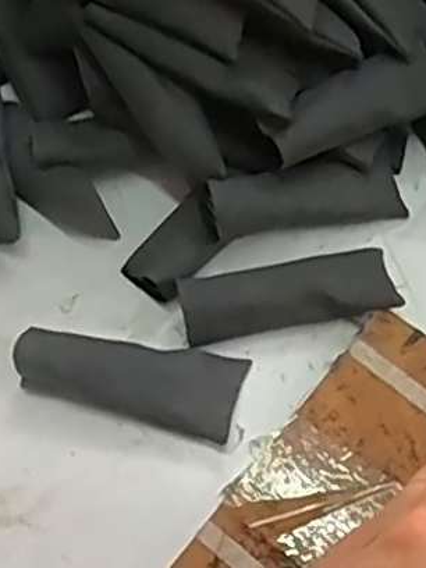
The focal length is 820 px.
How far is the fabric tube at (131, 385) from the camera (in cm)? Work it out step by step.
Edge pixels: (16, 340), (237, 403)
True size ≈ 10.9 cm
Apparent size = √((237 - 16)² + (403 - 340)²) = 230 px
Distance = focal length × true size / apparent size = 820 × 10.9 / 230 = 38.9 cm
